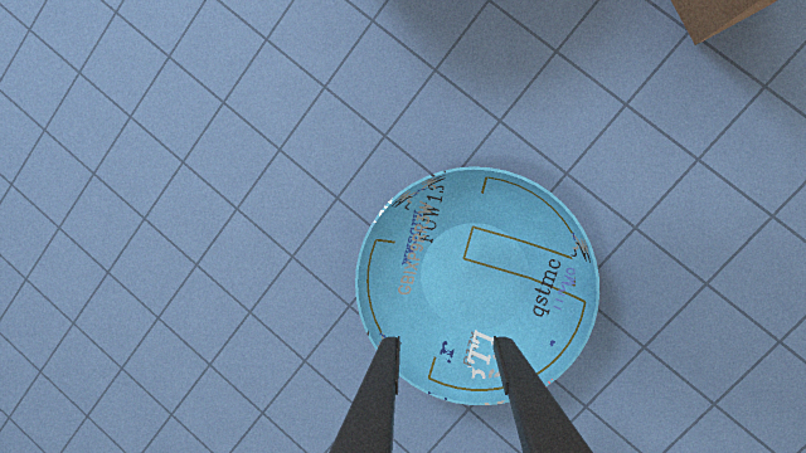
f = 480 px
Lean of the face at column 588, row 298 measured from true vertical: 26 degrees
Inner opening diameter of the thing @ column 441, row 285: 107 mm
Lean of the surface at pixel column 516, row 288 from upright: 90 degrees
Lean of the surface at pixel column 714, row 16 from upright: 0 degrees
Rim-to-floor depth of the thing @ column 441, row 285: 28 mm
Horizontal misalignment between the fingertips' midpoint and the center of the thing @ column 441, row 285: 7 mm
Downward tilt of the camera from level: 79 degrees
